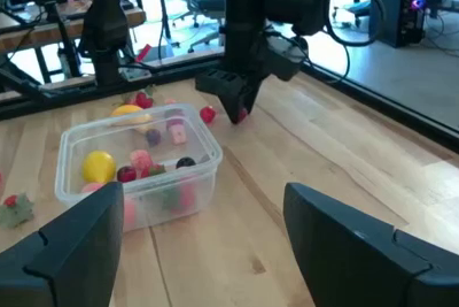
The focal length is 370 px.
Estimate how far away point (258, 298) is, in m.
0.29
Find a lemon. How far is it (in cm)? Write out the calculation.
Location: (100, 166)
Edge pixels: (83, 166), (115, 166)
Size in the image = 115 - 83 = 32 px
True size ≈ 3.7 cm
Depth = focal length × true size / size in the image = 370 × 3.7 / 32 = 42.8 cm
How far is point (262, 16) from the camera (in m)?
0.47
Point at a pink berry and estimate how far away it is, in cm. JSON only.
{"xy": [209, 108], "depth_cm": 60.3}
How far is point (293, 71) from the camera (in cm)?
48.7
